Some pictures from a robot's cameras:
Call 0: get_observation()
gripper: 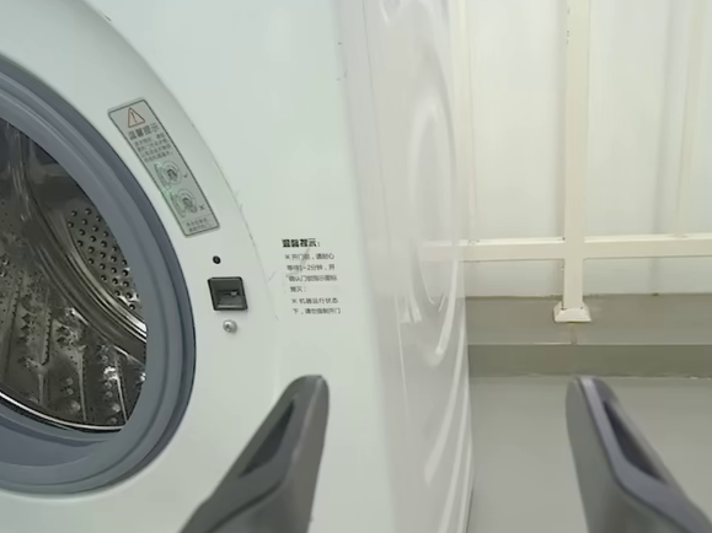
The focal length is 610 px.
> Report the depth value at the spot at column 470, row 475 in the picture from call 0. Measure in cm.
81.1 cm
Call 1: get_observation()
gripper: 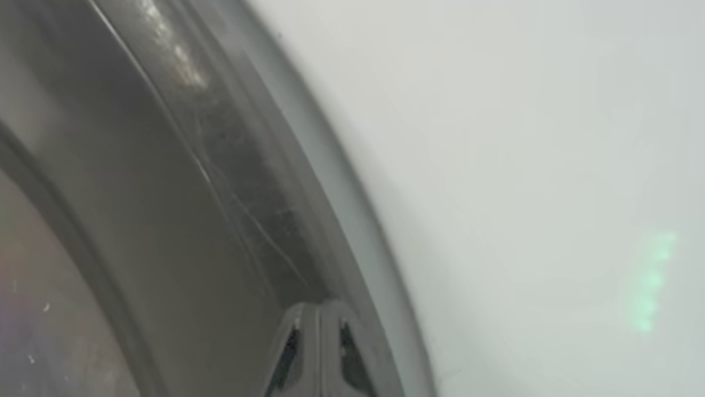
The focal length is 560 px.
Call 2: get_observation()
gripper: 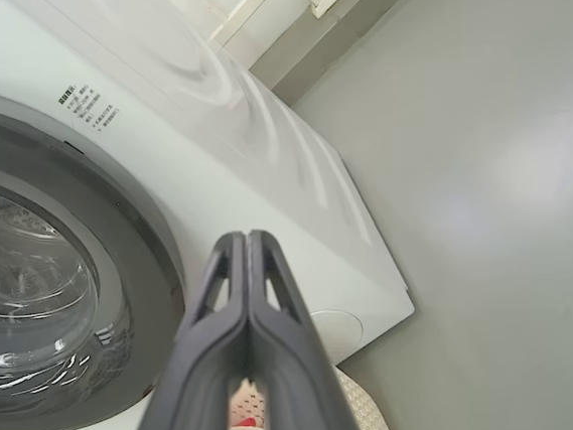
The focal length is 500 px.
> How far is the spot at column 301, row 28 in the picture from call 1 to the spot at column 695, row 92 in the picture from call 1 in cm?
7.7 cm
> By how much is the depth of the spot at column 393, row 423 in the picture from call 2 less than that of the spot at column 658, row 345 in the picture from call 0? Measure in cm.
46.8 cm
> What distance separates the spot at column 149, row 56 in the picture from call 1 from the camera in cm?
10.9 cm
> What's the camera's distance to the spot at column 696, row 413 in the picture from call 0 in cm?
95.0 cm
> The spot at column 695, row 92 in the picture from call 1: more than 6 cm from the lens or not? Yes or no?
Yes
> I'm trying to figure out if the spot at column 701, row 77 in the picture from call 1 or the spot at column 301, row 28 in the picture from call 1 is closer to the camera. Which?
The spot at column 701, row 77 in the picture from call 1
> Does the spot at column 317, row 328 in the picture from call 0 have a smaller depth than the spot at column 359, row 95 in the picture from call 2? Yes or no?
Yes
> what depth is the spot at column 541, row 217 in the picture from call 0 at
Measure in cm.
115.5 cm
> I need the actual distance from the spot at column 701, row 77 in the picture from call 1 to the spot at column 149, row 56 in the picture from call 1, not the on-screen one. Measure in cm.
10.1 cm
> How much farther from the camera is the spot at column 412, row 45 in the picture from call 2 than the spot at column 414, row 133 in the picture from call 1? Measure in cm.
88.9 cm
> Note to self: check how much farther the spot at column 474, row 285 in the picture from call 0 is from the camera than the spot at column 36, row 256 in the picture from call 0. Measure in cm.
55.1 cm
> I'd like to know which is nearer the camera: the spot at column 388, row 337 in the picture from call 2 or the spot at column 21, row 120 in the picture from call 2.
The spot at column 21, row 120 in the picture from call 2
